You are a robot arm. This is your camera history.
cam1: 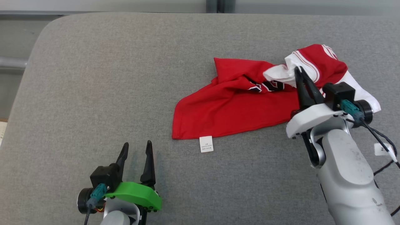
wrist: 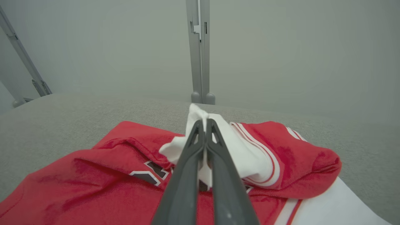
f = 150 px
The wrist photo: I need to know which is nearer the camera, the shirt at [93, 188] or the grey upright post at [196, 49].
The shirt.
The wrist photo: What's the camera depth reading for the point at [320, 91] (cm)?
The point at [320, 91] sits about 52.3 centimeters away.
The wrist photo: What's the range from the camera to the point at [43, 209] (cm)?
That's 14.8 centimeters.
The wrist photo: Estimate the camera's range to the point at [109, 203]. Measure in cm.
16.3 centimeters.
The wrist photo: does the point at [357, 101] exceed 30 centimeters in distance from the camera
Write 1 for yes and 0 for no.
1
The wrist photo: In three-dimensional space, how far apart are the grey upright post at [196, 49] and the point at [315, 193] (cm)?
That's roughly 52.9 centimeters.
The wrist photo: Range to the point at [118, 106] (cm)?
It's about 34.8 centimeters away.
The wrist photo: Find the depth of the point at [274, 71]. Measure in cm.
Roughly 53.3 centimeters from the viewpoint.
